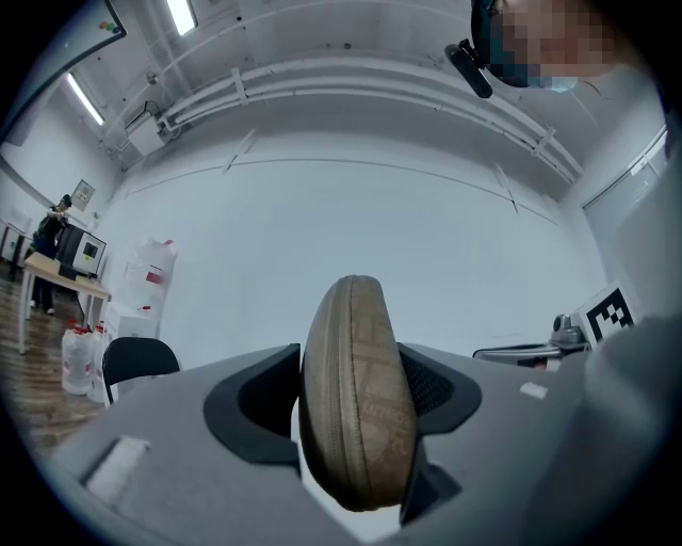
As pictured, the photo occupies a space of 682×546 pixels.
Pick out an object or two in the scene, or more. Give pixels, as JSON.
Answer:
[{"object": "case", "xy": [356, 395]}]

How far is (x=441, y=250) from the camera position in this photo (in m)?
0.78

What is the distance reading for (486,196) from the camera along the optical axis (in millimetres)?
912

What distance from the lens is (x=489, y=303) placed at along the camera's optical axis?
2.239 ft

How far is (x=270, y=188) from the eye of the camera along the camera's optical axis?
2.983 ft

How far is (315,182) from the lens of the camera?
2.998ft

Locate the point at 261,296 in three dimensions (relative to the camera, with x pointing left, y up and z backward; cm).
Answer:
(38.2, -12.1, -70.5)

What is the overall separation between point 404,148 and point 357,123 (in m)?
0.56

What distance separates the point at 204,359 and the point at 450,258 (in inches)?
54.01

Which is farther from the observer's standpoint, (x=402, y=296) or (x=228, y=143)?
(x=228, y=143)

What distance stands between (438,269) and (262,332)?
2.933ft

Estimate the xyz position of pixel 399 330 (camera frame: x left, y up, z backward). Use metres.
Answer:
(-0.245, -0.257, -0.659)

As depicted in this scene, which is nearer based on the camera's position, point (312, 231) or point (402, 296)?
point (402, 296)

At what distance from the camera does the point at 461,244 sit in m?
0.79

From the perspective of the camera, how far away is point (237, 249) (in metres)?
0.78

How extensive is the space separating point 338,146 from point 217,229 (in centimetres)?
105.7

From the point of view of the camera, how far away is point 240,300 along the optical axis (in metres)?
0.70

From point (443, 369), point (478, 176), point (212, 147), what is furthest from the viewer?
point (212, 147)
